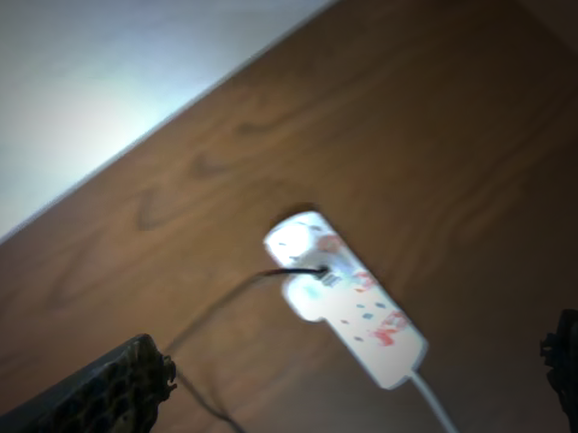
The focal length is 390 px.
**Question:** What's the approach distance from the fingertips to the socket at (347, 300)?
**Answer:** About 27.1 cm

